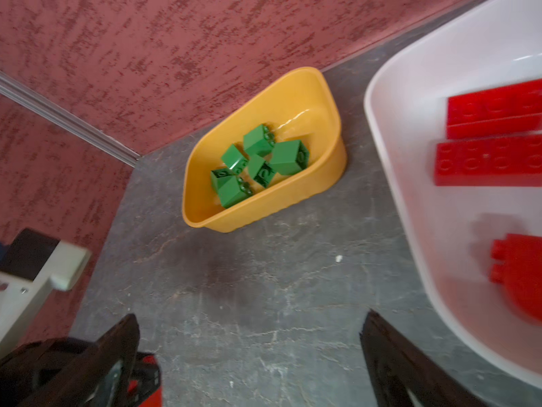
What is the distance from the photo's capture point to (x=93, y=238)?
63.2 centimetres

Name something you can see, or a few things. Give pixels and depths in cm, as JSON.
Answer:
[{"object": "white container", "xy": [419, 88], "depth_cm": 24.6}]

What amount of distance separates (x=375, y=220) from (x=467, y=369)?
12.0 cm

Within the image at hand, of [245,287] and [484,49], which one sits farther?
[245,287]

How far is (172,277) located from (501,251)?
40.8 centimetres

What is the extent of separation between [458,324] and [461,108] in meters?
0.17

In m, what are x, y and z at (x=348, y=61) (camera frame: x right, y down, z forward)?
(0.114, -0.200, 0.353)

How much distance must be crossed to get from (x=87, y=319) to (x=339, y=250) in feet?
1.97

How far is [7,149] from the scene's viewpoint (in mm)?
492

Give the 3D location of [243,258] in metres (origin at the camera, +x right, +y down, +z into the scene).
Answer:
(-0.040, 0.073, 0.322)

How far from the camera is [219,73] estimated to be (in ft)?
1.41

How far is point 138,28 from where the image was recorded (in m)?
0.36

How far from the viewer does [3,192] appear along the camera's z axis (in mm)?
481

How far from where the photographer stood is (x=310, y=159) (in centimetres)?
32.0

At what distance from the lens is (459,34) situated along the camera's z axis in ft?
0.70

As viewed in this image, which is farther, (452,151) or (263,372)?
(263,372)

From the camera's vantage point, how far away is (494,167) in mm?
191

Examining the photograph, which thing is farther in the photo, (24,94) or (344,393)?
(24,94)
